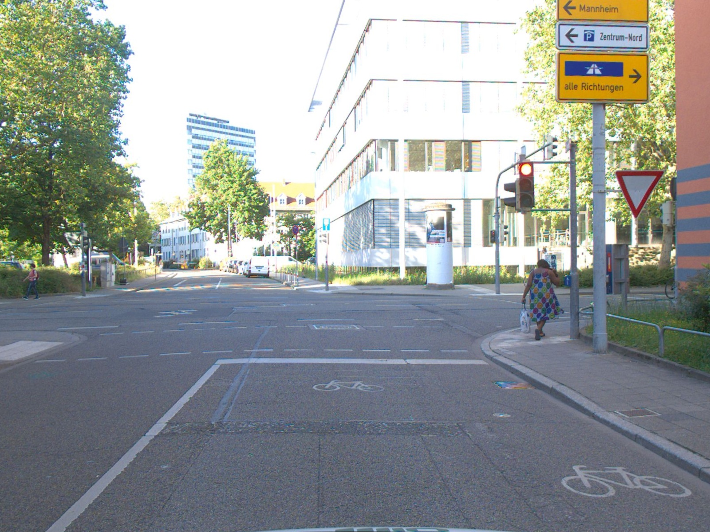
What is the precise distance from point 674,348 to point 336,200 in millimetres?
62470

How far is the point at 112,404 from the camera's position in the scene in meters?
8.21

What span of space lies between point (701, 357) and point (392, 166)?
43.3 metres

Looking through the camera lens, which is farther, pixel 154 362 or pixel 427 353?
pixel 427 353

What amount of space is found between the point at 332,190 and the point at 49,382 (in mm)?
65015

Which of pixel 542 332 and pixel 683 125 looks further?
pixel 683 125

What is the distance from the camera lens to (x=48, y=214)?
144 feet

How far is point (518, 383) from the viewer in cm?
950

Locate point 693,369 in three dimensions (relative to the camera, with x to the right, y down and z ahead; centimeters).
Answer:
(427, 125, 904)

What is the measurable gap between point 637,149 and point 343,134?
94.8ft

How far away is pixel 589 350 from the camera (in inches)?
451

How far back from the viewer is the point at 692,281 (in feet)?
38.4

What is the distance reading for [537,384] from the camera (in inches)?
378

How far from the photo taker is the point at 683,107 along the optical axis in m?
17.1

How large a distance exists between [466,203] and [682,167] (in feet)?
101

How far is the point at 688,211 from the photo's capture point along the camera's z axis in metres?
16.9

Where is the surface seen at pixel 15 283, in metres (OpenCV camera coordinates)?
(-16.25, 0.77, 34.33)

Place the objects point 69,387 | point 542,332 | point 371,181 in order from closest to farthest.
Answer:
1. point 69,387
2. point 542,332
3. point 371,181

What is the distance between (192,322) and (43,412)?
1037 centimetres

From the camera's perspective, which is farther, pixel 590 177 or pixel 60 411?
pixel 590 177

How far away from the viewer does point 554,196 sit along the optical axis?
38639 mm

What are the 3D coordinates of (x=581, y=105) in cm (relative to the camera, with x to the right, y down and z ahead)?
(412, -279, 1302)

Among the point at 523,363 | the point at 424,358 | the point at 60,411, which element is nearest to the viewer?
the point at 60,411
